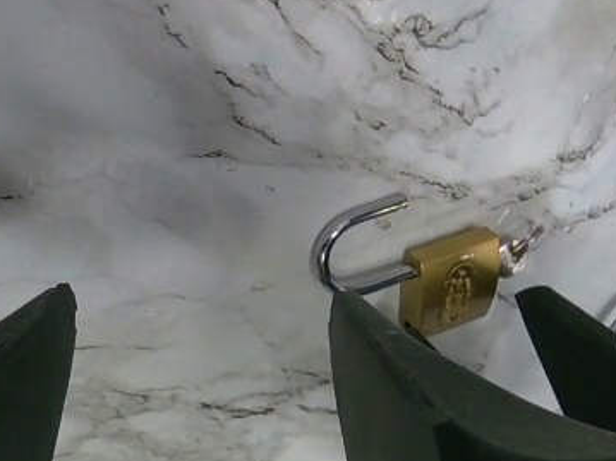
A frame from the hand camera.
pixel (287, 23) distance from viewpoint (mm): 166
camera-to-pixel (512, 256) distance (mm): 255
farther object (the padlock @ (453, 281) | pixel (309, 191)): padlock @ (453, 281)
pixel (326, 299) range from camera (mm): 224
pixel (395, 167) z distance from camera (mm): 208
